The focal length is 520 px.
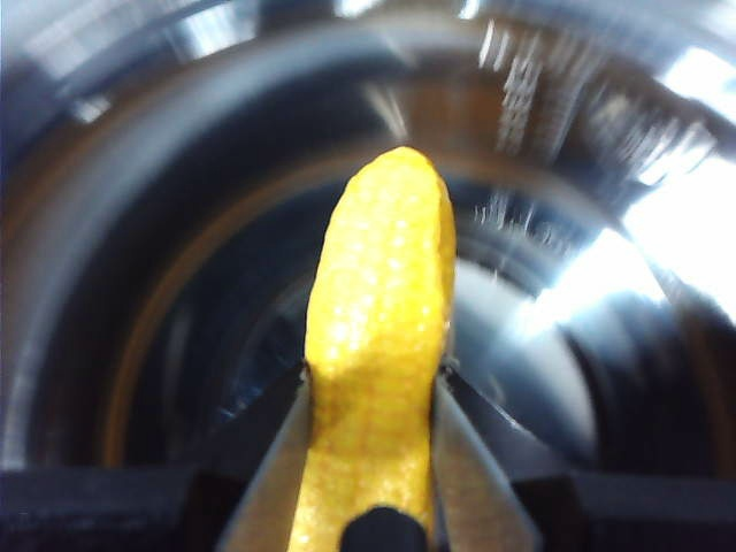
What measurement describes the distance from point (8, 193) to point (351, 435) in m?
0.108

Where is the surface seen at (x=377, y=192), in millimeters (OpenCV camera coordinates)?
(0, -19, 121)

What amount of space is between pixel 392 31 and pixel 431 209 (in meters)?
0.060

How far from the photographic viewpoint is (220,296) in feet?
0.607

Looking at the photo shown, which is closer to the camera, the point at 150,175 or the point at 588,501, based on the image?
the point at 588,501

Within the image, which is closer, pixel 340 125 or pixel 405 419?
pixel 405 419

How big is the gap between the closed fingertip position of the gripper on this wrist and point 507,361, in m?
0.072

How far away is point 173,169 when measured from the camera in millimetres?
158

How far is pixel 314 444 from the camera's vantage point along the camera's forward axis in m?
0.116

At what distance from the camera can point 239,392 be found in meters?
0.193

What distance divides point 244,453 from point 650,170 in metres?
0.119

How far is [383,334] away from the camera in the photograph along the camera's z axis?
0.367 feet

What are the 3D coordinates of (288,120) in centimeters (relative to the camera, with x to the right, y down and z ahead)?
(-2.8, -4.9, 16.4)

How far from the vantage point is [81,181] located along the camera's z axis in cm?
14.7

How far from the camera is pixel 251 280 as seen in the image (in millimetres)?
189

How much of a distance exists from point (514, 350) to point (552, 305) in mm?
21

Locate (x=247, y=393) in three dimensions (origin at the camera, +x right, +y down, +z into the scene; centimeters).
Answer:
(-4.8, 4.5, 19.3)

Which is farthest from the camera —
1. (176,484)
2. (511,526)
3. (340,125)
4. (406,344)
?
(340,125)

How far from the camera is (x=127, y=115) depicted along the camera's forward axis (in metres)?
0.150

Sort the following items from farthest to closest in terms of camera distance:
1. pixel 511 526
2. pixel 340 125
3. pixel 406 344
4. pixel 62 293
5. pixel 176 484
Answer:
pixel 340 125 > pixel 62 293 > pixel 406 344 > pixel 511 526 > pixel 176 484

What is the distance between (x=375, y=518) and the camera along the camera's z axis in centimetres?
10.1

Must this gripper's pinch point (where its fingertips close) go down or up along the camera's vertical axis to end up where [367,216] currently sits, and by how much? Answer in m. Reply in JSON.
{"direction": "up", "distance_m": 0.039}

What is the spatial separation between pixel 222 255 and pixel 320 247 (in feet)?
0.117

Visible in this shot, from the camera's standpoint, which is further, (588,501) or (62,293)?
(62,293)

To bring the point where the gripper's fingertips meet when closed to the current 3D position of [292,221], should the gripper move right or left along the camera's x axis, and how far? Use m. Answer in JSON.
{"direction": "left", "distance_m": 0.030}

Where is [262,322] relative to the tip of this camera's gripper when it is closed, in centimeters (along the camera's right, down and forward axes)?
(-4.3, -0.8, 6.1)

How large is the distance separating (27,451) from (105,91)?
0.102 m
